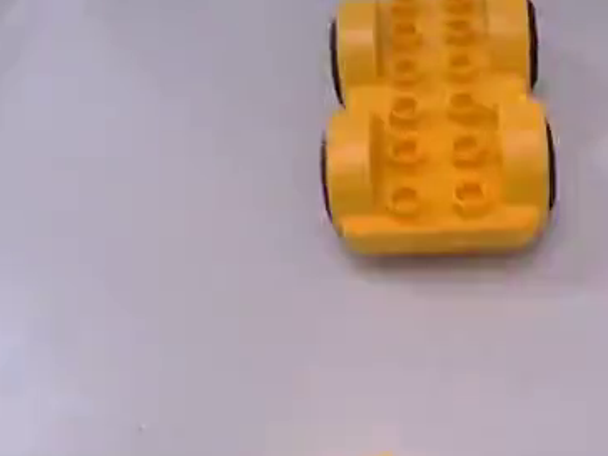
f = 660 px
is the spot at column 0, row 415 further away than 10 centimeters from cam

yep

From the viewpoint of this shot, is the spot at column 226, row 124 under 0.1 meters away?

nope

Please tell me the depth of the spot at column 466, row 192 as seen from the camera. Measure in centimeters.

Looking through the camera, the spot at column 466, row 192 is about 16.6 centimeters away.

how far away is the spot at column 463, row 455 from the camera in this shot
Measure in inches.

The spot at column 463, row 455 has a depth from the camera of 5.7 inches.

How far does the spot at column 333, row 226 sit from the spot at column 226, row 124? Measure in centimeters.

Straight-line distance, the spot at column 226, row 124 to the spot at column 333, row 226: 6.2 centimeters.

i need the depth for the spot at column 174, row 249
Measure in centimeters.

Seen from the camera, the spot at column 174, row 249 lies at a depth of 20.4 centimeters.

